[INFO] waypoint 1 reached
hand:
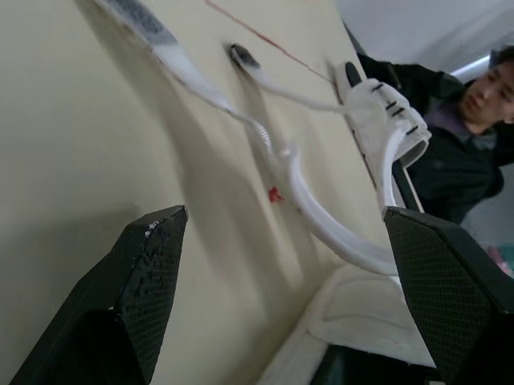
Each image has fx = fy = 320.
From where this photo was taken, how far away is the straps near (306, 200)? ~14.4 cm
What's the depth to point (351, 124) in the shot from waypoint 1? ~38.6 cm
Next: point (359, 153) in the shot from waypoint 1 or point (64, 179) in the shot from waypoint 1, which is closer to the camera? point (64, 179) in the shot from waypoint 1
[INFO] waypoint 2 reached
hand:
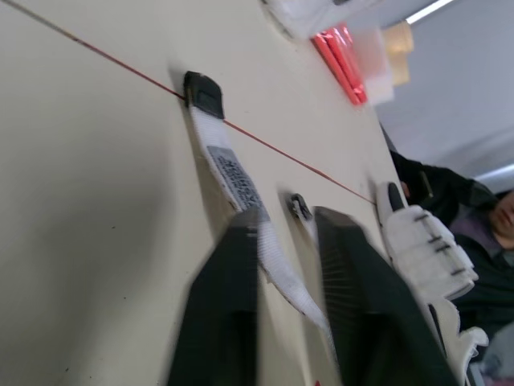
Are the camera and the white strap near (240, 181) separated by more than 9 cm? yes
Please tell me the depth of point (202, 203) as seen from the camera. ~13.1 cm
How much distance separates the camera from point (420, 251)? ~36.8 cm
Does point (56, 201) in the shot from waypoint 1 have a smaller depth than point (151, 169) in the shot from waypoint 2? yes
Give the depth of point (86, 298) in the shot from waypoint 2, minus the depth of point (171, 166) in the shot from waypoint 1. -4.1 cm
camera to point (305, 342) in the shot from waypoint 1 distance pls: ~12.5 cm
